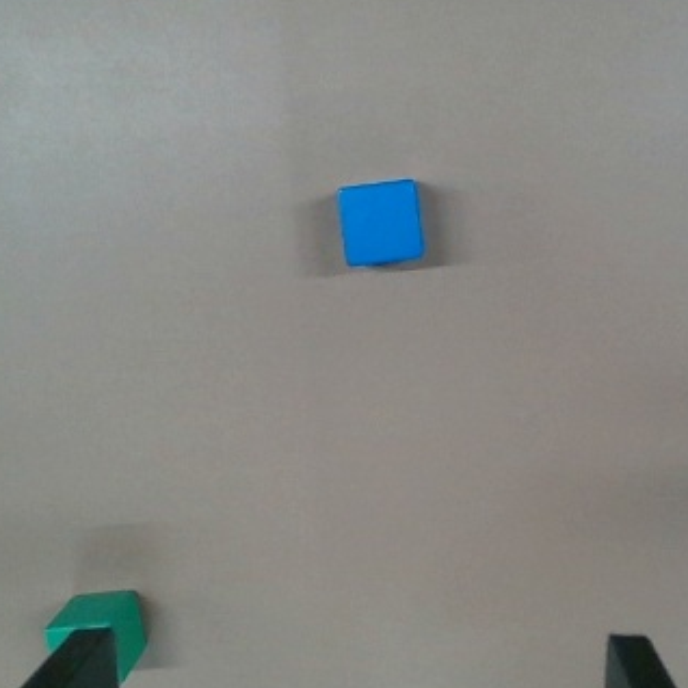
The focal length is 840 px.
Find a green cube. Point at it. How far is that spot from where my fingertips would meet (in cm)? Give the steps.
Where the fingertips would meet: pixel (370, 656), depth ≈ 16.4 cm
Green cube: pixel (113, 609), depth ≈ 61.3 cm
Ahead = object depth − fingertip depth = 61.3 − 16.4 = 44.9 cm
Right of the fingertips ≈ -21.9 cm
Down from the fingertips ≈ 13.0 cm
Distance = √(ahead² + right² + down²) = √(44.9² + (-21.9)² + 13.0²) = 51.6 cm
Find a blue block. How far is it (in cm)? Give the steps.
Position in the image: (379, 213)
Opposite edges: (376, 185), (386, 264)
Size in pixels = √((386 − 376)² + (264 − 185)²) = 80 px
Real size ≈ 4.9 cm
Distance from the camera = focal length × real size / size in pixels = 840 × 4.9 / 80 = 51.5 cm
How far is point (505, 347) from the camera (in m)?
0.59
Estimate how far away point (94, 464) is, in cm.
61.1
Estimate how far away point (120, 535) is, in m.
0.62
